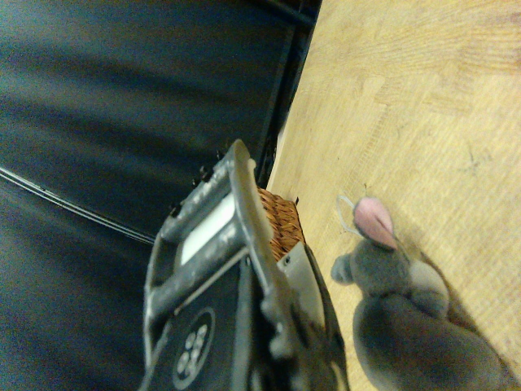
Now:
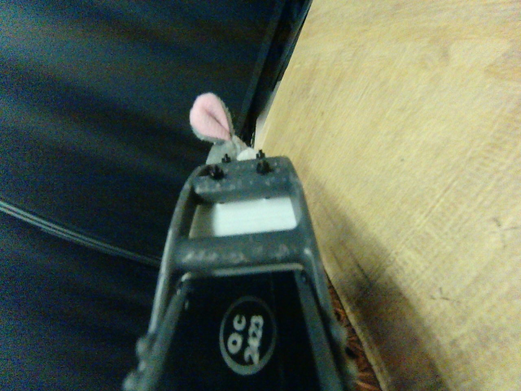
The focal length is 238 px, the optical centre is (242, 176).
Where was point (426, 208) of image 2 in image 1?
[343, 185]
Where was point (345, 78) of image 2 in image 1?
[322, 103]
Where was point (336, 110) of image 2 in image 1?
[316, 127]
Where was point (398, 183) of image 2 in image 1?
[335, 173]
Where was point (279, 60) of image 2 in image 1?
[291, 87]
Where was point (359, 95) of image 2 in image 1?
[327, 115]
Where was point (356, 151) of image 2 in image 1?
[322, 155]
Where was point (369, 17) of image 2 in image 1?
[337, 57]
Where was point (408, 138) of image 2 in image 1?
[342, 143]
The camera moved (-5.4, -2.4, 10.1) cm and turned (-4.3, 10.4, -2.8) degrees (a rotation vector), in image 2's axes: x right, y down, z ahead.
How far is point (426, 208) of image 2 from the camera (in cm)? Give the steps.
In image 1: (343, 185)
Lens distortion: small
Corrected for the turn = (343, 185) rotated by (4.3, -10.4, 2.8) degrees = (295, 171)
Disparity in x = 295 - 426 = -131 px
Pixels from centre = 295 - 242 = 53 px
Depth = (focal length · move right - pixels from centre · move ahead) / disparity = (238 · (-5.4) - 53 · 10.1) / (-131) = (-1285.2 - 535.3) / (-131) = -1820.5 / (-131) = 13.9 cm
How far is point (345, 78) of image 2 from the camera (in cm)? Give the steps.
In image 1: (322, 103)
Lens distortion: small
Corrected for the turn = (322, 103) rotated by (4.3, -10.4, 2.8) degrees = (281, 90)
Disparity in x = 281 - 345 = -64 px
Pixels from centre = 281 - 242 = 39 px
Depth = (focal length · move right - pixels from centre · move ahead) / disparity = (238 · (-5.4) - 39 · 10.1) / (-64) = (-1285.2 - 393.9) / (-64) = -1679.1 / (-64) = 26.2 cm
